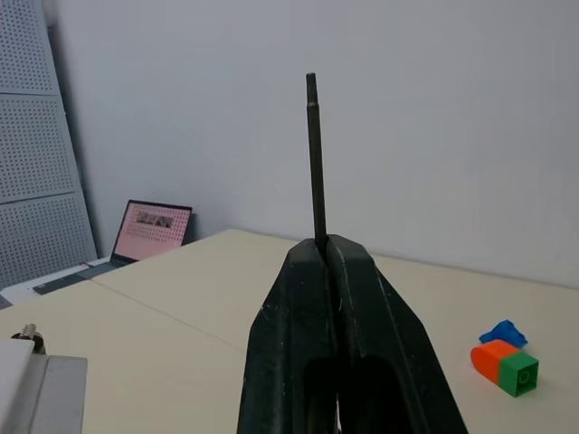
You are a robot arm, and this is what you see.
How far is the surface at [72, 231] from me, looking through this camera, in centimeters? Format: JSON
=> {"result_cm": 129.0}
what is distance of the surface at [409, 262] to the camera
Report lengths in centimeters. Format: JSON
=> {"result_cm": 64.9}
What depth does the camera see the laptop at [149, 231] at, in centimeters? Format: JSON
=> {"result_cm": 104.1}
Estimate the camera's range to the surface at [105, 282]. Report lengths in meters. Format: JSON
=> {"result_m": 0.671}
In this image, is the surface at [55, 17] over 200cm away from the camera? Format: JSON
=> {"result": false}
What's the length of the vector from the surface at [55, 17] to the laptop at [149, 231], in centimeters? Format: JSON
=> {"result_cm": 79.3}
